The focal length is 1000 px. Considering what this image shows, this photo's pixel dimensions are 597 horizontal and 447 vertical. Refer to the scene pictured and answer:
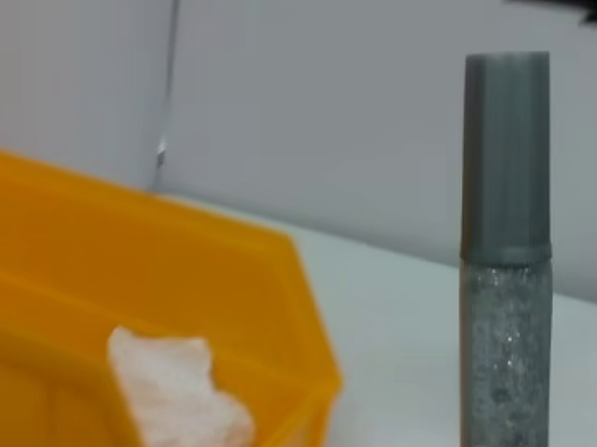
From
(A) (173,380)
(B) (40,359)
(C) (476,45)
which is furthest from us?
(C) (476,45)

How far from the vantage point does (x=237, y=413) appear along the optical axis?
0.429 meters

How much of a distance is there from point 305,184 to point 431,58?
5.49 inches

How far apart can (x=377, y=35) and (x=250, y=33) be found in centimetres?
9.9

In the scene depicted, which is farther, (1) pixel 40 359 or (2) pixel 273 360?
(2) pixel 273 360

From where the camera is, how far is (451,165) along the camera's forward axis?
74.4 cm

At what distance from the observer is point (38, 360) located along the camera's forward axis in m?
0.327

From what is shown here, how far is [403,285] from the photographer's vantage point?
2.322 feet

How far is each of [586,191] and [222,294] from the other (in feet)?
1.197

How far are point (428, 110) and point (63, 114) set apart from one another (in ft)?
0.860

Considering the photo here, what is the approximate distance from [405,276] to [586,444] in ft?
0.688

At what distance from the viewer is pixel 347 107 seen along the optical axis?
75.7 cm

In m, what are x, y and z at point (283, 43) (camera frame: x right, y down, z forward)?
(-0.011, -0.136, 0.758)

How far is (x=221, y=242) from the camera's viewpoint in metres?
0.440

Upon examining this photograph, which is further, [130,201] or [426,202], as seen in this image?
[426,202]

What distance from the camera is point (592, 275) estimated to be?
0.736 meters

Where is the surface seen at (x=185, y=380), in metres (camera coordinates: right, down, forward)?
(-0.049, 0.067, 0.426)

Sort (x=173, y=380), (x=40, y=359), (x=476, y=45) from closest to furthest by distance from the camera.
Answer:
(x=40, y=359), (x=173, y=380), (x=476, y=45)

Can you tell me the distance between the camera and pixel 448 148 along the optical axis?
2.432 feet

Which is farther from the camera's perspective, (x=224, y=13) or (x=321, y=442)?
(x=224, y=13)

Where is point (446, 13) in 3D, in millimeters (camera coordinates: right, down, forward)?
(103, -147, 714)

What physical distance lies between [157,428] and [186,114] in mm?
429

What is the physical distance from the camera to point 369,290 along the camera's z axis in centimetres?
69.1
